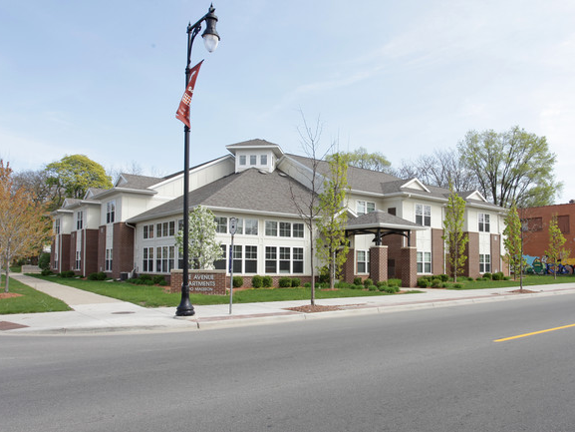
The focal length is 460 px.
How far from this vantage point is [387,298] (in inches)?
766

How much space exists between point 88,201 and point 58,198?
32.2 meters

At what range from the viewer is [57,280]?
3253 centimetres

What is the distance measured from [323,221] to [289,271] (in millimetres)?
4286

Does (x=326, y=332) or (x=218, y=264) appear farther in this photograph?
(x=218, y=264)

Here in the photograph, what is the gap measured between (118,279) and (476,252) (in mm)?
27751

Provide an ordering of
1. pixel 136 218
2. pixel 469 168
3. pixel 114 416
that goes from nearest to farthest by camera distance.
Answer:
pixel 114 416
pixel 136 218
pixel 469 168

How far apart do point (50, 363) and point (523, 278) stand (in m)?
36.5

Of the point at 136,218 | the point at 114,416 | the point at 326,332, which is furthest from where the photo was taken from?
the point at 136,218

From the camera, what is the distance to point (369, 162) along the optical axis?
66.7 metres

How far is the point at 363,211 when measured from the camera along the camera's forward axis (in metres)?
32.1

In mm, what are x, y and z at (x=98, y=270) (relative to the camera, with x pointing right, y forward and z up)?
(-15003, 35757, -4344)

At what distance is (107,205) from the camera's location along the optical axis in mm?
33819

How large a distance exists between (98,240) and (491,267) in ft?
109

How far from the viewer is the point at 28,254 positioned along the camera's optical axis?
82.1 feet

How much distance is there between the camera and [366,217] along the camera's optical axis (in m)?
27.4

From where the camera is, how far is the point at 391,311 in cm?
1589

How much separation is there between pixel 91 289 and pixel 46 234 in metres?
4.77

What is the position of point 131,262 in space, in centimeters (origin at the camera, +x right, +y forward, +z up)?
(-1075, 3106, -322)

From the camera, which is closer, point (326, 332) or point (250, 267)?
point (326, 332)

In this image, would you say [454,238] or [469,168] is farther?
[469,168]

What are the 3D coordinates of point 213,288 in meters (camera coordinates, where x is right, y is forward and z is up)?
(-3.20, 19.69, -3.16)

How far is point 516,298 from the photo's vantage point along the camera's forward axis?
831 inches
